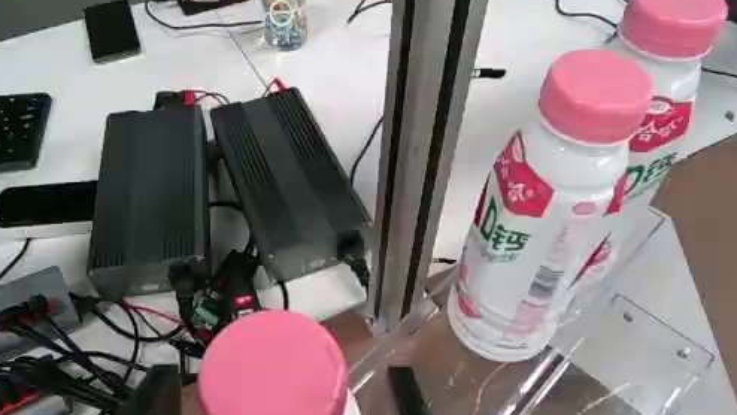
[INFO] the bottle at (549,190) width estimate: 5.3 cm
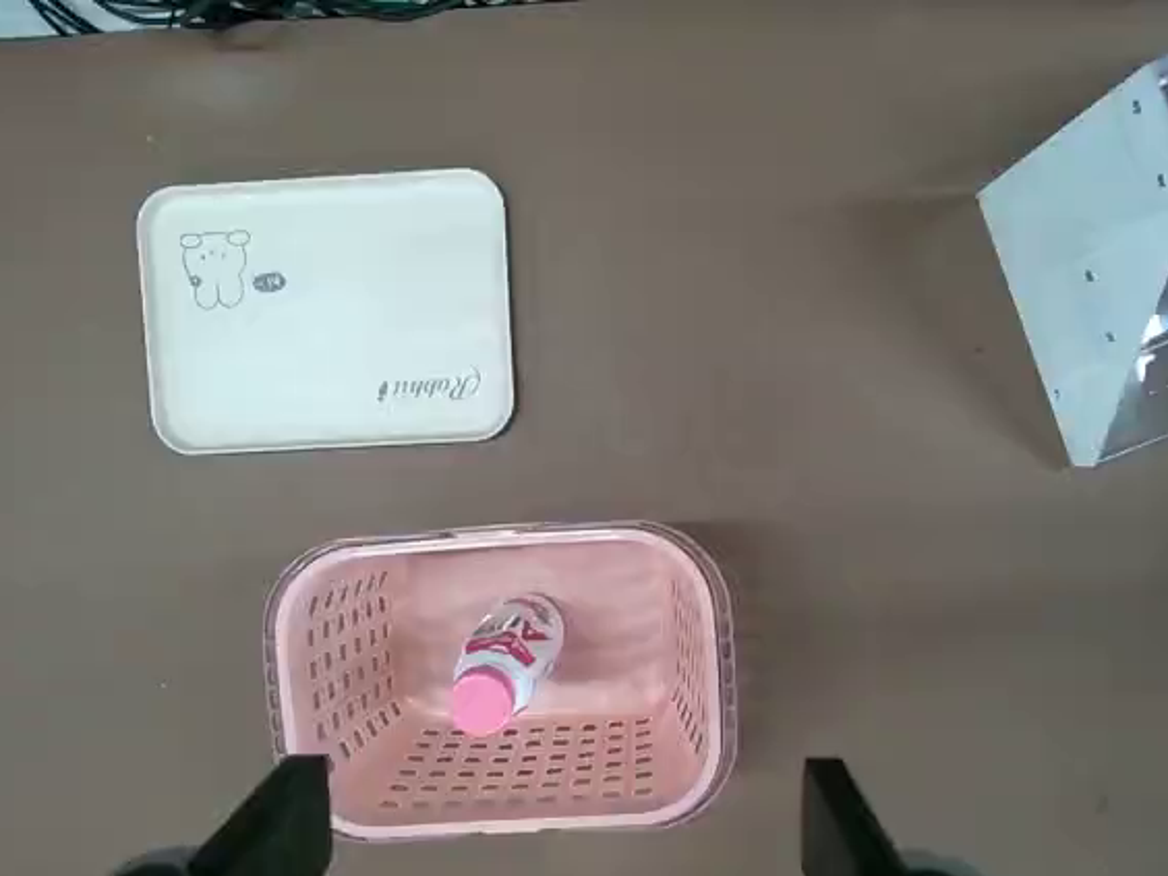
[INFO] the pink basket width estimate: 19.9 cm
